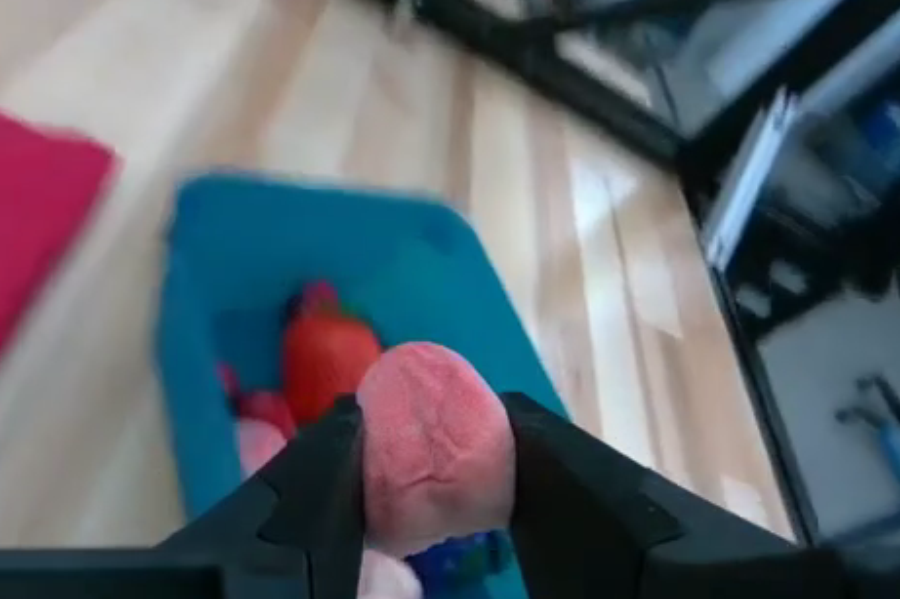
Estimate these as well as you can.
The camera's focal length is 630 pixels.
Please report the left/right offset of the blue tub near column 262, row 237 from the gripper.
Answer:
5.2 centimetres to the left
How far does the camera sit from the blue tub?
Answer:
roughly 23.8 centimetres
